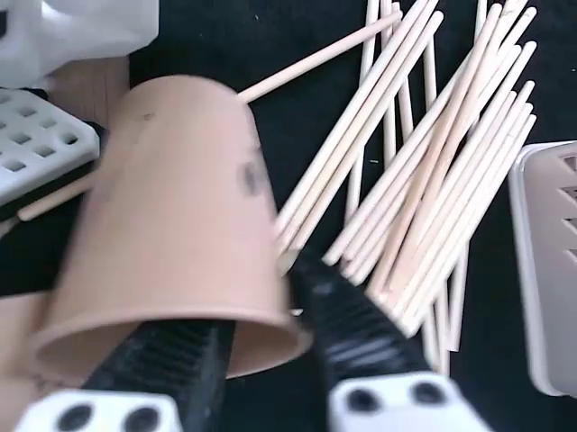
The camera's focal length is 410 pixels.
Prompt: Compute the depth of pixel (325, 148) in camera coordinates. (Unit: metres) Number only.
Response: 0.192

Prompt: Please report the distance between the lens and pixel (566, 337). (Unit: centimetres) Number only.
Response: 20.9

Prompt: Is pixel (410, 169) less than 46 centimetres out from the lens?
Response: Yes

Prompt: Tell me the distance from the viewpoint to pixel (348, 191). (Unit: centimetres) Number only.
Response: 19.6

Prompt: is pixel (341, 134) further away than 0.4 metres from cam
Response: No

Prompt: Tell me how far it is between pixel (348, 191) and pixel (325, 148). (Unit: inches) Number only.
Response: 0.9

